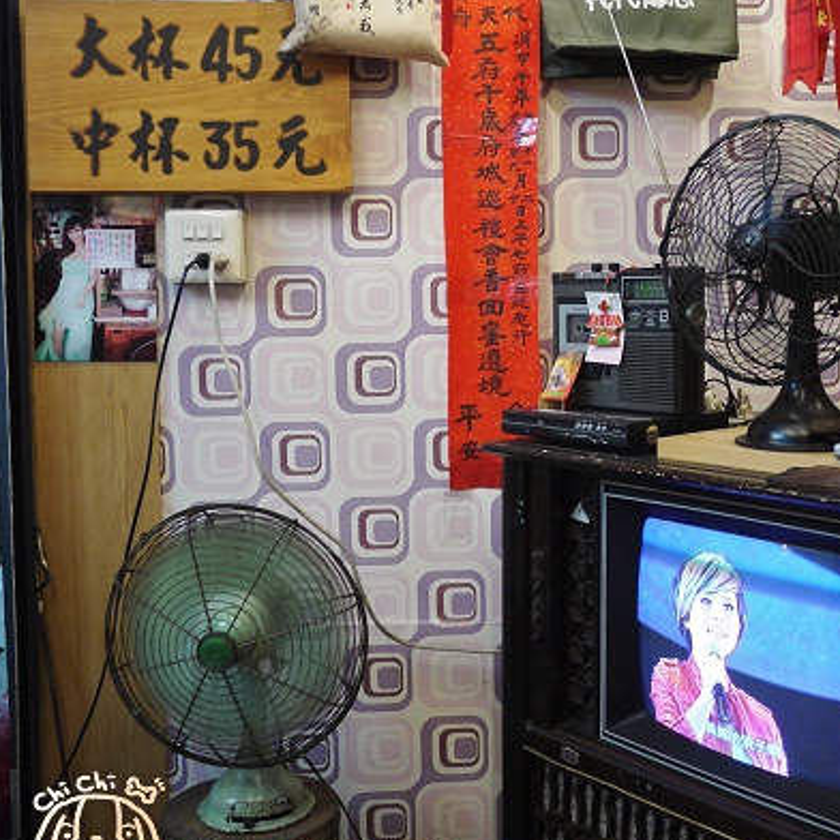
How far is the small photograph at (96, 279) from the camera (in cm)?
184.1
